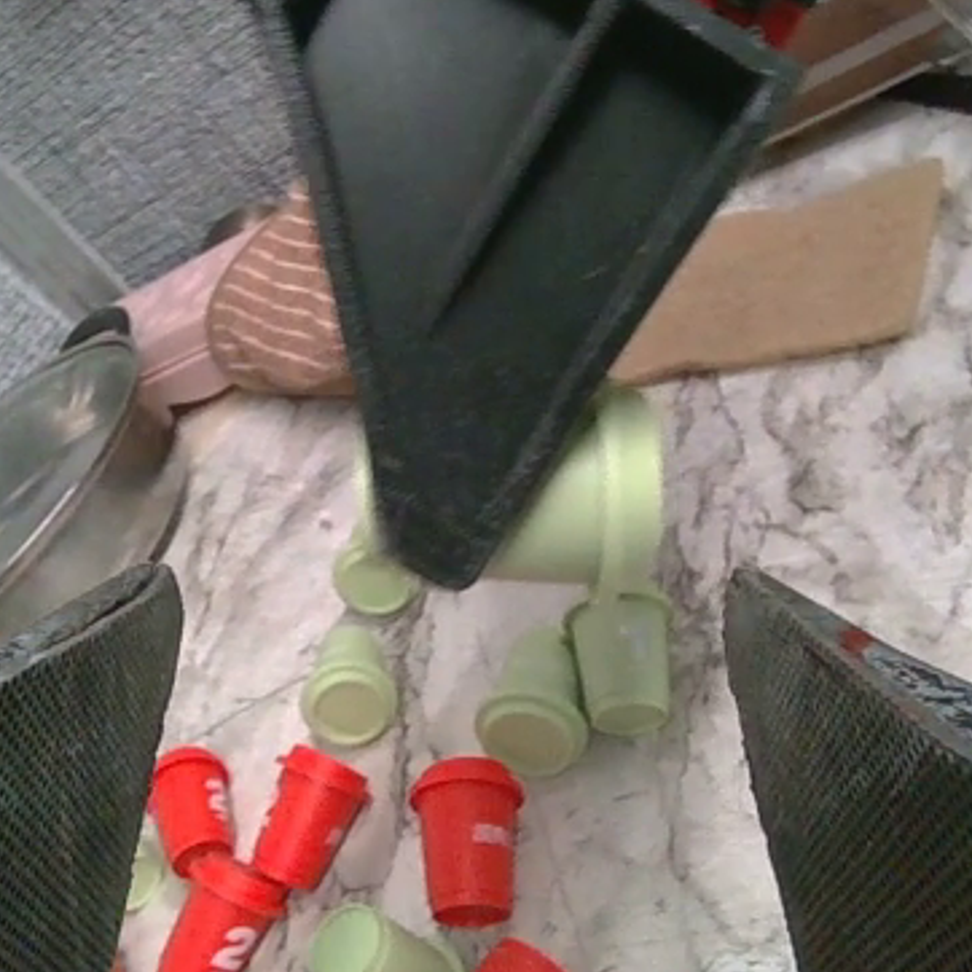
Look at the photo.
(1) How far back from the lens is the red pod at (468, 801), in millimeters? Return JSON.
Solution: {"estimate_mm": 319}
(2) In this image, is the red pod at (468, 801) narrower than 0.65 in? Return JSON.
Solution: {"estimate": false}
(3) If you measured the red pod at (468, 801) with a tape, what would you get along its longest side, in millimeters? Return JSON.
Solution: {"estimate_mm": 48}
